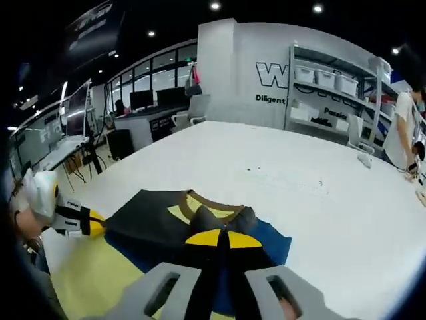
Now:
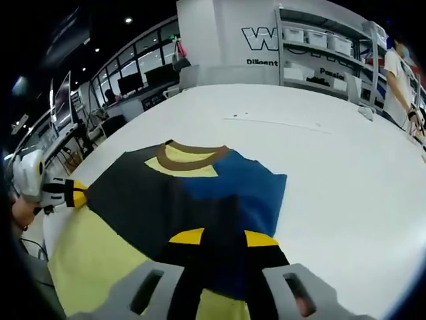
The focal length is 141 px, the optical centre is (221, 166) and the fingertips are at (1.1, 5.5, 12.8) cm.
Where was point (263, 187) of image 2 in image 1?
[273, 247]
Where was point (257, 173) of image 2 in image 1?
[269, 235]
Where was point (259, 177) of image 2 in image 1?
[270, 239]
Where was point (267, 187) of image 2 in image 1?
[276, 248]
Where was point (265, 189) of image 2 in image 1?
[274, 250]
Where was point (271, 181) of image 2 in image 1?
[279, 243]
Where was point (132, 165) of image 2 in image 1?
[153, 208]
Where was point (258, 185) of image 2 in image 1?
[270, 246]
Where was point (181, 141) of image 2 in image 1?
[200, 193]
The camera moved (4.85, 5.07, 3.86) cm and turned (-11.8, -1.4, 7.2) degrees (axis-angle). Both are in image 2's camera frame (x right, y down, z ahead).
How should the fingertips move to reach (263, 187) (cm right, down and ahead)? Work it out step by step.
Match in image 1: (273, 247)
Lens distortion: too large to triangulate
Depth ≈ 16.2 cm
Right of the camera ≈ 5.1 cm
Down from the camera ≈ 2.4 cm
Offset = (right, down, depth) − fingertips = (5.1, 2.4, 16.2) − (1.1, 5.5, 12.8) = (4.0, -3.1, 3.4) cm
Between the fingers? no
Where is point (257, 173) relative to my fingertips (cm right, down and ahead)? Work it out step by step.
Match in image 1: (269, 235)
Lens distortion: too large to triangulate
Depth ≈ 18.3 cm
Right of the camera ≈ 4.9 cm
Down from the camera ≈ 0.9 cm
Offset = (right, down, depth) − fingertips = (4.9, 0.9, 18.3) − (1.1, 5.5, 12.8) = (3.8, -4.6, 5.5) cm
Between the fingers? no
